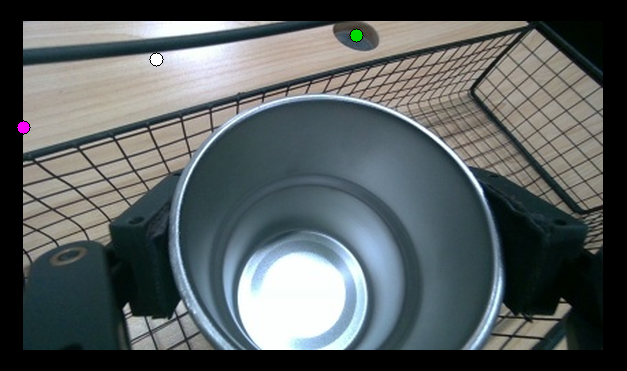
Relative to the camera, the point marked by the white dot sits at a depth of 24 cm.
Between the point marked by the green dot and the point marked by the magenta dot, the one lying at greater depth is the point marked by the green dot.
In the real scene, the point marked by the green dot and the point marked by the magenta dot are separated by 29 cm, point to point.
